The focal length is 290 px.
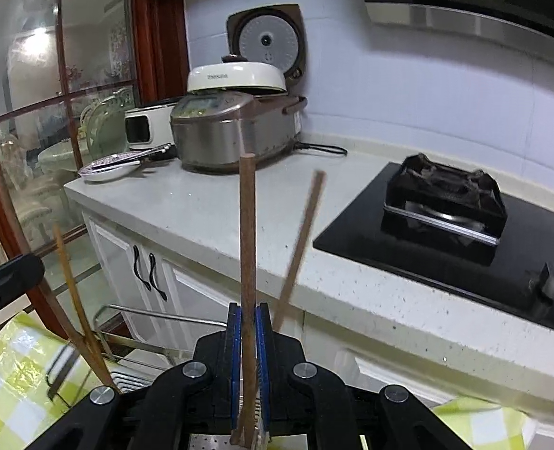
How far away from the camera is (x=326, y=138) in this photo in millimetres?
846

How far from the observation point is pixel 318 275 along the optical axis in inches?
13.02

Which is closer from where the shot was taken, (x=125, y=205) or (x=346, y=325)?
(x=346, y=325)

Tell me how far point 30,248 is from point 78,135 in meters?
0.44

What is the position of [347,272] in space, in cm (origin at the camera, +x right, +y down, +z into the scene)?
(8.3, 5.5, 33.4)

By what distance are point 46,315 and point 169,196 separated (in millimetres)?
806

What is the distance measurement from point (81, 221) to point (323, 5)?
1.11 meters

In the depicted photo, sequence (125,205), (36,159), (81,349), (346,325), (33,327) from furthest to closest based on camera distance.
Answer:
(36,159), (125,205), (33,327), (346,325), (81,349)

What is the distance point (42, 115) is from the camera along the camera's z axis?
68.6cm

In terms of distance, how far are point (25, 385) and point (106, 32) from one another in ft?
3.72

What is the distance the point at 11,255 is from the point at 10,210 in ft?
0.51

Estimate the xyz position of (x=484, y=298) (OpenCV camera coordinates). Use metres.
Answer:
(0.248, 0.080, 0.274)

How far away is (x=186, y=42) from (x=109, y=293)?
3.743 ft

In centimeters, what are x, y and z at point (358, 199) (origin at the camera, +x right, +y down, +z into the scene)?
(14.3, -4.6, 50.0)

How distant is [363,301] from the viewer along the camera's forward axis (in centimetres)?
29.2

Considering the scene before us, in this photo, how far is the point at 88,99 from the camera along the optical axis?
0.82 m

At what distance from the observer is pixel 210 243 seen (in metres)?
0.40

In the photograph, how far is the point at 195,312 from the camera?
0.57 meters

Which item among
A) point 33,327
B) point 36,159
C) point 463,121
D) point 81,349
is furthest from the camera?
point 36,159

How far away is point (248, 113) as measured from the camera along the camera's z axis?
0.59 meters

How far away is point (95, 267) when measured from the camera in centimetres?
104.0

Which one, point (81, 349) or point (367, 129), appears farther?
point (367, 129)

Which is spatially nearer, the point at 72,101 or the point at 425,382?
the point at 425,382
